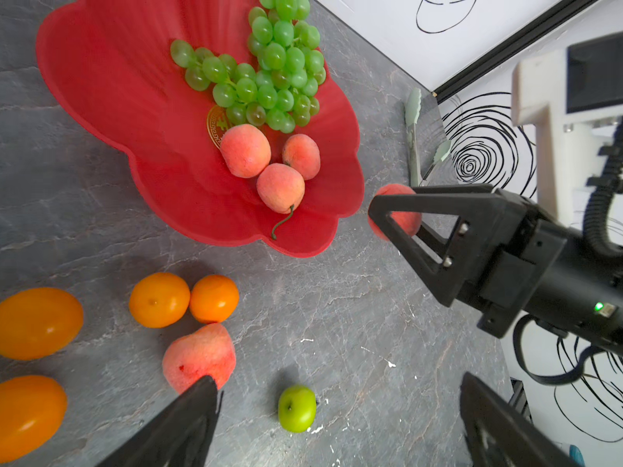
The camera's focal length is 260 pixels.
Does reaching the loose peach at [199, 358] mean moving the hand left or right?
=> Left.
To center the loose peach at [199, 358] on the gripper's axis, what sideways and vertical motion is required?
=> 8.5cm to the left, 4.5cm down.
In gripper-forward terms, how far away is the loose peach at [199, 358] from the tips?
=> 4.8cm.
